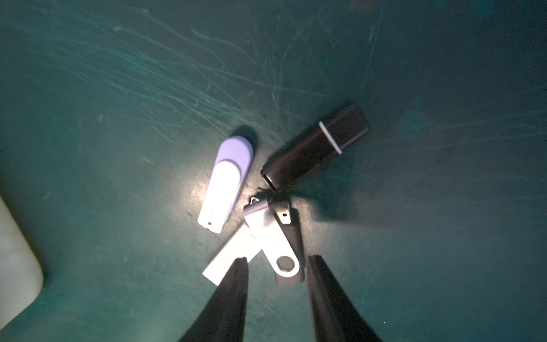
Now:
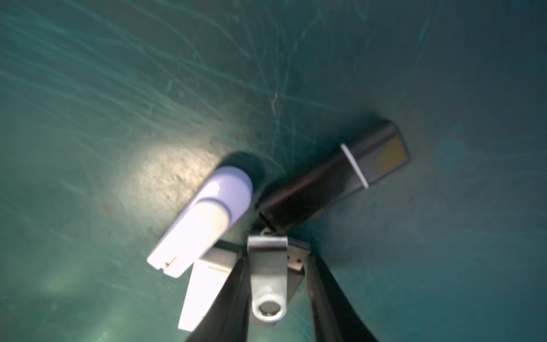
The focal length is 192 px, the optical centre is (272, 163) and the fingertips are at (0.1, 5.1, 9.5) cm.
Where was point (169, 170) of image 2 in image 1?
[207, 145]
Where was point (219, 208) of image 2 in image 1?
[232, 165]
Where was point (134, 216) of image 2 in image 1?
[183, 181]
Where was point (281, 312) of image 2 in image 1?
[295, 267]
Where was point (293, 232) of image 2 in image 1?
[294, 194]
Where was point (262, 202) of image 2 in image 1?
[266, 166]
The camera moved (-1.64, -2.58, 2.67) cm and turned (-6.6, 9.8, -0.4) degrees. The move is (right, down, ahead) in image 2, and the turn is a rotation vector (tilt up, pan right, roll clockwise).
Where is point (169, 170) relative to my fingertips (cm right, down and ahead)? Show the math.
Same point in image 1: (207, 145)
Lens distortion: small
With the camera's turn undone = (207, 145) rotated by (6.6, -9.8, 0.4) degrees = (166, 119)
Parallax in y = 119 - 170 = -51 px
Pixels from centre = 119 - 163 = -44 px
Depth = (focal length · move down - pixels from centre · move ahead) / parallax = (192 · (-2.58) - (-44) · 2.67) / (-51) = (-495.36 - (-117.48)) / (-51) = -377.88 / (-51) = 7.4 cm
Right of the camera = (x - centre x) · depth / focal length = (169 - 272) · 7.4 / 192 = -4.0 cm
Down from the camera = (y - centre y) · depth / focal length = (170 - 163) · 7.4 / 192 = 0.3 cm
Offset = (right, down, depth) - fingertips = (-4.0, 0.3, 7.4) - (0.1, 5.1, 9.5) = (-4.1, -4.8, -2.1) cm
Between the fingers? no
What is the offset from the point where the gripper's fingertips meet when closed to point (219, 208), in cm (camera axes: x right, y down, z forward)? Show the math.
Same point in image 1: (232, 165)
Lens distortion: small
With the camera's turn undone = (232, 165) rotated by (6.6, -9.8, 0.4) degrees = (196, 142)
Parallax in y = 142 - 208 = -66 px
Pixels from centre = 142 - 163 = -21 px
Depth = (focal length · move down - pixels from centre · move ahead) / parallax = (192 · (-2.58) - (-21) · 2.67) / (-66) = (-495.36 - (-56.07)) / (-66) = -439.29 / (-66) = 6.7 cm
Right of the camera = (x - centre x) · depth / focal length = (219 - 272) · 6.7 / 192 = -1.8 cm
Down from the camera = (y - centre y) · depth / focal length = (208 - 163) · 6.7 / 192 = 1.6 cm
Offset = (right, down, depth) - fingertips = (-1.8, 1.6, 6.7) - (0.1, 5.1, 9.5) = (-1.9, -3.5, -2.8) cm
Between the fingers? no
